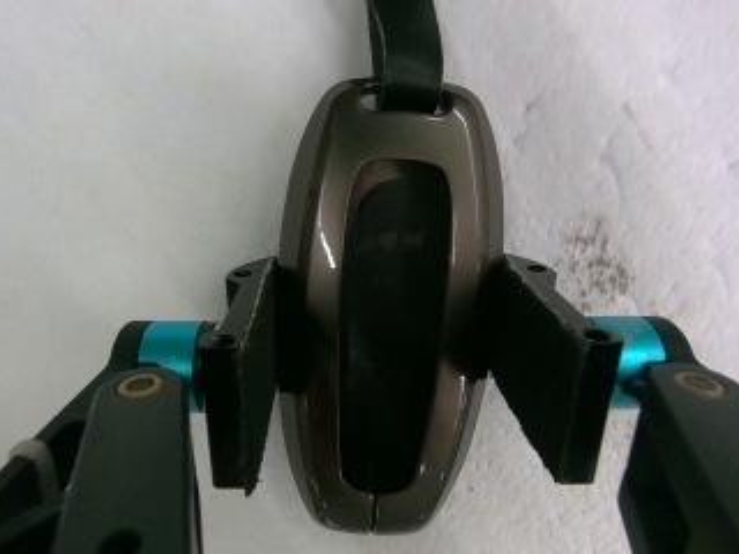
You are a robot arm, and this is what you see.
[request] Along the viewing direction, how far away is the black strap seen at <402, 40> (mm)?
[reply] 77
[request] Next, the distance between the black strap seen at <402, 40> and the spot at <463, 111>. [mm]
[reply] 14
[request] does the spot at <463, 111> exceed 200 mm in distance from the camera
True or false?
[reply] False
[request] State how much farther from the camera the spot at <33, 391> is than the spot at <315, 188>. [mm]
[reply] 27
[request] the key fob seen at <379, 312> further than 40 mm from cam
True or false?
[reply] True
